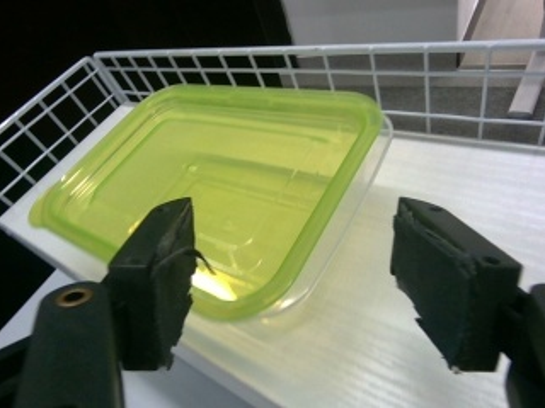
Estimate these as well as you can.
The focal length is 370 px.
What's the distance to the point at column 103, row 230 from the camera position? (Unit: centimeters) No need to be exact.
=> 17 cm
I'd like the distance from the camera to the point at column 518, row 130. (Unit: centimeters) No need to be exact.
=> 125 cm
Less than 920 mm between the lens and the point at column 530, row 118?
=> No
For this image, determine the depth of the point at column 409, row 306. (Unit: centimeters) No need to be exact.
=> 14 cm
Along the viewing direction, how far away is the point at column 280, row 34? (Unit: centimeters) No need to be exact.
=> 174 cm
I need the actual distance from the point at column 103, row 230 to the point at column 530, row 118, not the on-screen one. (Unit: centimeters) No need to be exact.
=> 146 cm
